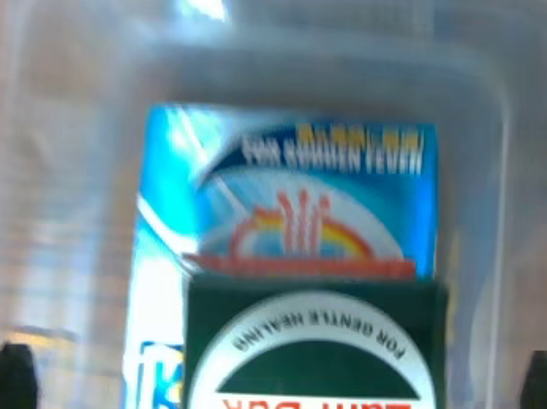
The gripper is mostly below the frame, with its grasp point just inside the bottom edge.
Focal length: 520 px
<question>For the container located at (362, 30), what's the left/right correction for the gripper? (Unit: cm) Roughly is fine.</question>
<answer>right by 3cm</answer>
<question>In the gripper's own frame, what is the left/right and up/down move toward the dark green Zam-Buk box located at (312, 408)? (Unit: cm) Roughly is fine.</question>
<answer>right by 1cm, down by 5cm</answer>
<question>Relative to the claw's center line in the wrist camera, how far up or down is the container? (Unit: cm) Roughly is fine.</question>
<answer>up by 5cm</answer>
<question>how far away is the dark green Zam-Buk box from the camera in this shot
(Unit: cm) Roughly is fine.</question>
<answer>approx. 15cm</answer>
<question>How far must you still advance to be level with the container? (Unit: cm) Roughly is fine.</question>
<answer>approx. 15cm</answer>
